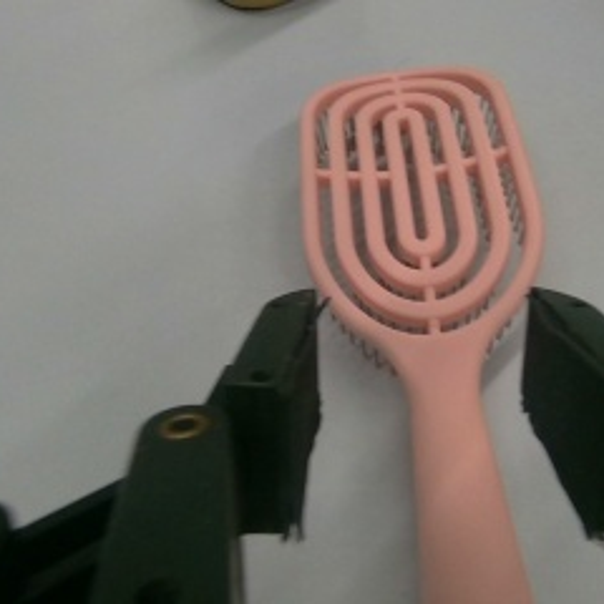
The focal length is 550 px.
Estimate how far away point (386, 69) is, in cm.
25.0
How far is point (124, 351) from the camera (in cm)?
17.8
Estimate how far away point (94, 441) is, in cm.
16.3
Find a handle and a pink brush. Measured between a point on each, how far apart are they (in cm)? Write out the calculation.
Handle: pixel (474, 572), depth ≈ 12.4 cm
Pink brush: pixel (421, 220), depth ≈ 17.1 cm
Difference in the image plane ≈ 8.8 cm
Depth difference = 17.1 - 12.4 = 4.7 cm
Distance = √(difference in the image plane² + depth difference²) = √(8.8² + 4.7²) = 10.0 cm
